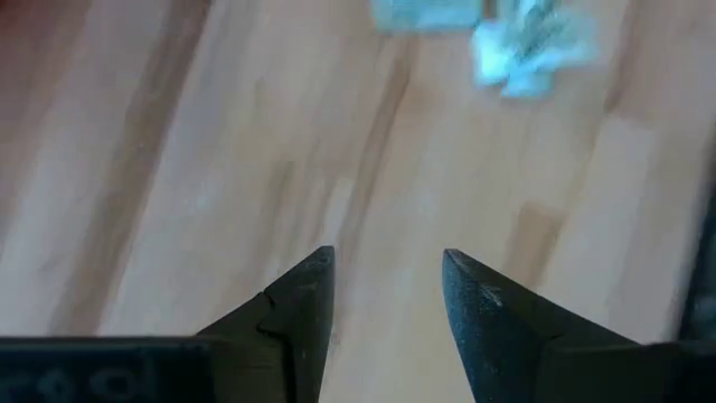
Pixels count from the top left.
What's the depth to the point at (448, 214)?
approximately 0.190 m

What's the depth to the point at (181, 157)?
approximately 0.160 m

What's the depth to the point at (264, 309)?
approximately 0.068 m

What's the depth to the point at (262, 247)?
approximately 0.169 m

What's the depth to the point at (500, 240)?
approximately 0.198 m

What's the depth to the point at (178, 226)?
approximately 0.161 m

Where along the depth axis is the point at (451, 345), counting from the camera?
approximately 0.192 m

